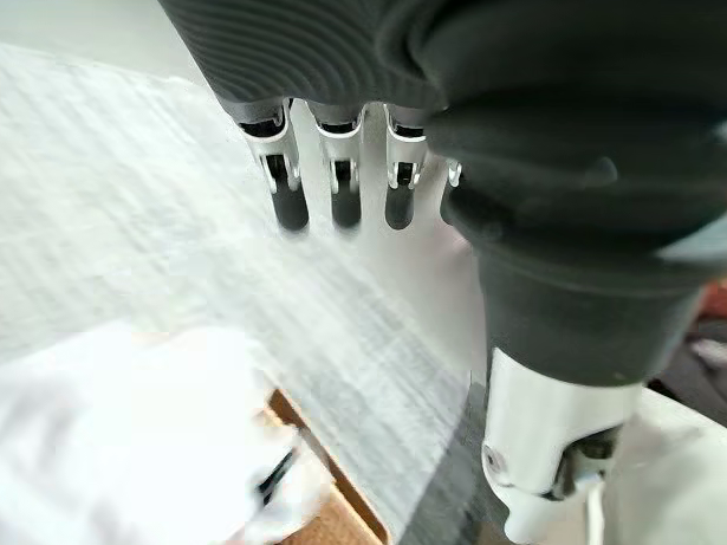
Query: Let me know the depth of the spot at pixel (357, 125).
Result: 16 cm
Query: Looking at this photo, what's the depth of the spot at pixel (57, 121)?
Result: 75 cm
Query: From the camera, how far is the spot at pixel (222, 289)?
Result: 69 cm
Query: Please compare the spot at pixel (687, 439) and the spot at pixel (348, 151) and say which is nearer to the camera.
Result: The spot at pixel (348, 151)
